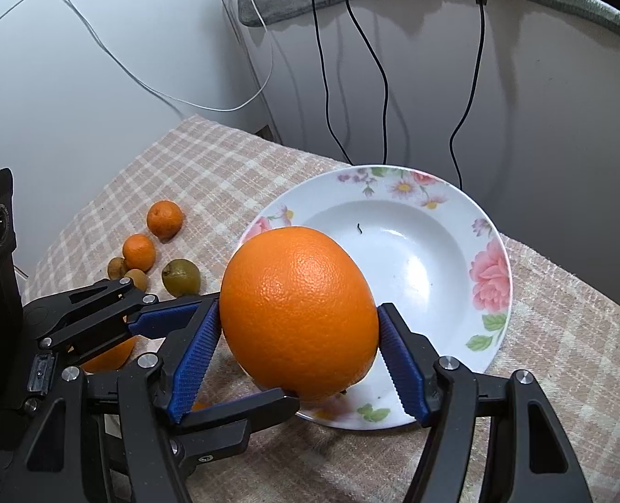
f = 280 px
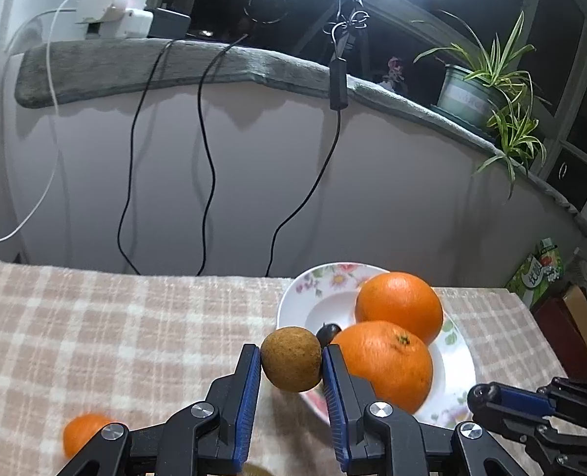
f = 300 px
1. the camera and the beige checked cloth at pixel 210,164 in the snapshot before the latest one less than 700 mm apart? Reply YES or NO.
YES
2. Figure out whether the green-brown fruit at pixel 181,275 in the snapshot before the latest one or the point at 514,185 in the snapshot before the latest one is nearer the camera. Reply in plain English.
The green-brown fruit at pixel 181,275 in the snapshot before the latest one is nearer.
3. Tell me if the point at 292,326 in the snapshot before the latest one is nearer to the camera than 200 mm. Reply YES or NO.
YES
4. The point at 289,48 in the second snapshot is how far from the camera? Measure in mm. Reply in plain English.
It's 399 mm away.
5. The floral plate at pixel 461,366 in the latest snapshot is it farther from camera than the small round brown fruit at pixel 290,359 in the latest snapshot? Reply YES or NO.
YES
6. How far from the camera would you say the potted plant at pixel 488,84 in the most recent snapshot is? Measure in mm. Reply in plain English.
Roughly 415 mm.
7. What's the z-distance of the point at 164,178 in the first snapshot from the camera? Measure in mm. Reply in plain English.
The camera is 337 mm from the point at 164,178 in the first snapshot.
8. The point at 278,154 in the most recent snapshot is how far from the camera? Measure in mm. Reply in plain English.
It's 395 mm away.
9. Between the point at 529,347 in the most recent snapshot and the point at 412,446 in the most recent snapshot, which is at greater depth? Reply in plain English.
The point at 529,347 in the most recent snapshot, I'd say.
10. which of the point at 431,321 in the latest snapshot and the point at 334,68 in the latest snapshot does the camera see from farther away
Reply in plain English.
I'd go with the point at 334,68 in the latest snapshot.
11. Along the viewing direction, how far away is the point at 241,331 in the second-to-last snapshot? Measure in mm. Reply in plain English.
The camera is 96 mm from the point at 241,331 in the second-to-last snapshot.
